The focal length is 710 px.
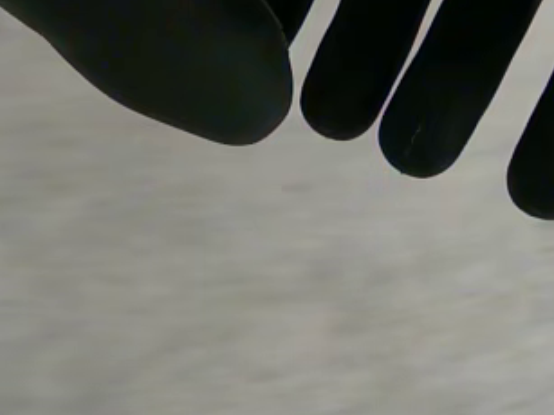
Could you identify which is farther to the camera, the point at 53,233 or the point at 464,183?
the point at 464,183

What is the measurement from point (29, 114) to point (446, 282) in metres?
0.366

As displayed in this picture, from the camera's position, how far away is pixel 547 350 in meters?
0.664

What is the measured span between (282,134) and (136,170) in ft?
0.389

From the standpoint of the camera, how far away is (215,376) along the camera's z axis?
0.553 metres

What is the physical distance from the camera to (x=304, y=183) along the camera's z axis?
578mm

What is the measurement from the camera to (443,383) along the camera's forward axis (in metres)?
0.622

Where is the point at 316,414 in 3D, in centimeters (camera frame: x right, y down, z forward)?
(3.3, 16.8, 58.1)

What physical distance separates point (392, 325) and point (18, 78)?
1.150 ft

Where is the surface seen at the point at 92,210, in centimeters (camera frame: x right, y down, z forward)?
(-13.2, 0.2, 52.4)

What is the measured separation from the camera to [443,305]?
62.3 cm

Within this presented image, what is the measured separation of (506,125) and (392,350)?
0.767 feet

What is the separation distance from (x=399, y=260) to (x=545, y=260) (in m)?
0.161

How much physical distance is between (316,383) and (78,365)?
186 mm

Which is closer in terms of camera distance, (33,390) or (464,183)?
(33,390)

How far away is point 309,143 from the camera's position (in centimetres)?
58.0

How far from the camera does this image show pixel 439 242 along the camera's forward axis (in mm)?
620

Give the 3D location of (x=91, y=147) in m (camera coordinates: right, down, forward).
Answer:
(-0.133, -0.044, 0.524)

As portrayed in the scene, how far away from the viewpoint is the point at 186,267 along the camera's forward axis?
1.791 feet

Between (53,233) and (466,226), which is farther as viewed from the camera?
(466,226)

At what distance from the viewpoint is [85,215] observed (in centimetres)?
52.2
